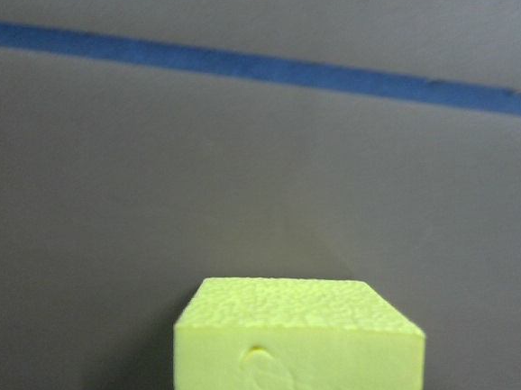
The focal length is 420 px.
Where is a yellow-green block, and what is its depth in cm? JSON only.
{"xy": [269, 348], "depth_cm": 10.2}
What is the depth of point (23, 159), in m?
0.163
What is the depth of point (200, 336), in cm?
10.2
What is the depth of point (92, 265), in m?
0.163
